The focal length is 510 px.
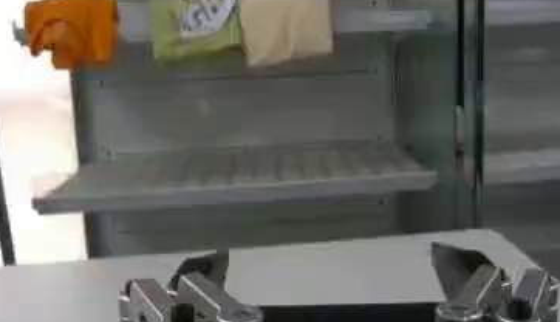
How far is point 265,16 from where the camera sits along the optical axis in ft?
3.585

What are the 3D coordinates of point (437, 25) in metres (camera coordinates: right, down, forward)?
(0.351, -0.302, 1.114)

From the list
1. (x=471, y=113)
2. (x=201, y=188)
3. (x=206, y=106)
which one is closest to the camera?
(x=471, y=113)

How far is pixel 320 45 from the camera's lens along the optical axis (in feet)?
3.613

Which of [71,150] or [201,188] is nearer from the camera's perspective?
[201,188]

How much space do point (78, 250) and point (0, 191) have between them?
0.790 metres

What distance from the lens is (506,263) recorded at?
21.05 inches

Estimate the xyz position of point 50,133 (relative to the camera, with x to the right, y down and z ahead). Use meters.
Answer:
(-0.743, -0.089, 1.724)

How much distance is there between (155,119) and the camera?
1.515 m

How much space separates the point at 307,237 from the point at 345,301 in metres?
1.068

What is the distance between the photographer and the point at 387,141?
4.896ft

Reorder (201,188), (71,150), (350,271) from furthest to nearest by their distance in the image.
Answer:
(71,150), (201,188), (350,271)

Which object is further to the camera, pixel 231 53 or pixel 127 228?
pixel 127 228

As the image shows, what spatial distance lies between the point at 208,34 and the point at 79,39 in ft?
0.859

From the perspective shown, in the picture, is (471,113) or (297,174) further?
(297,174)

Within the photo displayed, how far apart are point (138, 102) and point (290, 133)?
1.458 ft

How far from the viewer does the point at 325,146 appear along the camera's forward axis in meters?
1.477

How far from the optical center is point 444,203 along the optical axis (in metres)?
1.153

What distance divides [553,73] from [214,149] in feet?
3.396

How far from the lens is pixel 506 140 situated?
140.5 cm

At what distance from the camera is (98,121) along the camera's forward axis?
59.53 inches

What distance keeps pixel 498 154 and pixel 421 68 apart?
0.974ft

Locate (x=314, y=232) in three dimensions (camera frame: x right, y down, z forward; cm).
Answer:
(10.7, 21.5, 154.3)
